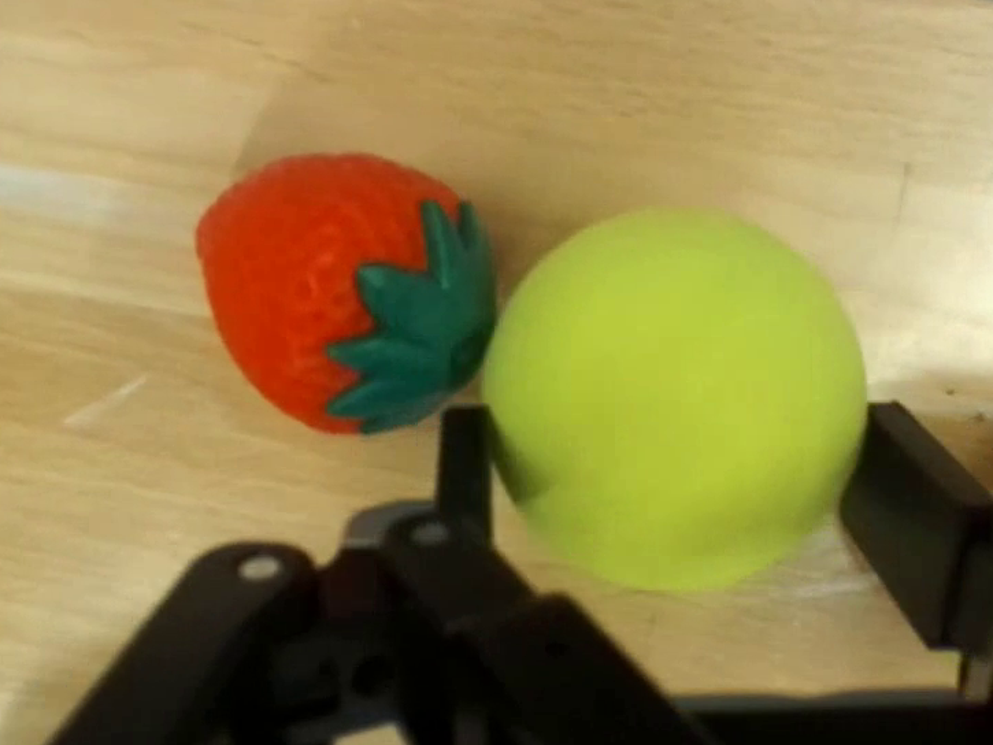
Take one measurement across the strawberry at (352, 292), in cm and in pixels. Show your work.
Physical span ≈ 4.1 cm
Edges: (320, 155), (385, 428)
Span in the image = sqrt((385 - 320)^2 + (428 - 155)^2) = 281 px
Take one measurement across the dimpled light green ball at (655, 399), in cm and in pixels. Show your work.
Physical span ≈ 5.5 cm
Edges: (486, 399), (864, 399)
Span in the image = 864 - 486 = 378 px
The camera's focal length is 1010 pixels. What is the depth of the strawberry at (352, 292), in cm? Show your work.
Depth = focal length * physical span / span in the image = 1010 * 4.1 / 281 = 14.7 cm
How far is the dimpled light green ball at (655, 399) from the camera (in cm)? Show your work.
Depth = focal length * physical span / span in the image = 1010 * 5.5 / 378 = 14.7 cm
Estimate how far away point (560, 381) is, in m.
0.14
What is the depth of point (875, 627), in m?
0.20
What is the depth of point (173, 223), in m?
0.18
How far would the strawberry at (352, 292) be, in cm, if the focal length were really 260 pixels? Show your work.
Depth = focal length * physical span / span in the image = 260 * 4.1 / 281 = 3.8 cm
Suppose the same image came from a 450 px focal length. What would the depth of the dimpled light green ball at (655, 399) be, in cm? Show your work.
Depth = focal length * physical span / span in the image = 450 * 5.5 / 378 = 6.5 cm
